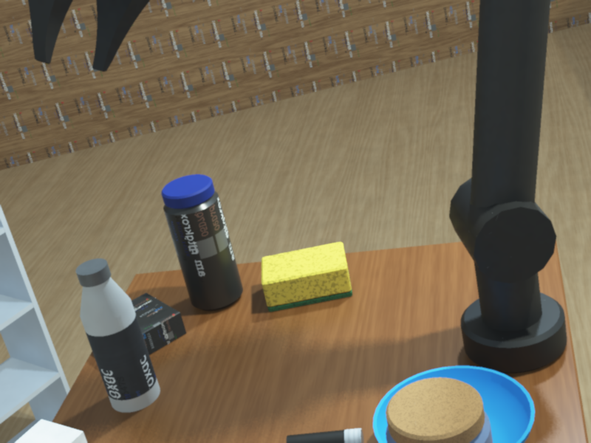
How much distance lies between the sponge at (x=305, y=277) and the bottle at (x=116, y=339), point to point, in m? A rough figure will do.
Between the sponge at (x=305, y=277) and the bottle at (x=116, y=339), the distance is 0.2 meters.
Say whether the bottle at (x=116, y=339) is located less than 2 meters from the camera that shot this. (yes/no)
Yes.
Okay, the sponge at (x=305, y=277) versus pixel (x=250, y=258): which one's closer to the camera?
Between the sponge at (x=305, y=277) and pixel (x=250, y=258), the lens is nearest to the sponge at (x=305, y=277).
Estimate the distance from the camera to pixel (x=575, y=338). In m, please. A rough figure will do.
The distance between the camera and pixel (x=575, y=338) comes out to 2.1 meters.
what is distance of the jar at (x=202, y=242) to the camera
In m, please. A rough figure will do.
Looking through the camera, the jar at (x=202, y=242) is about 1.0 meters away.
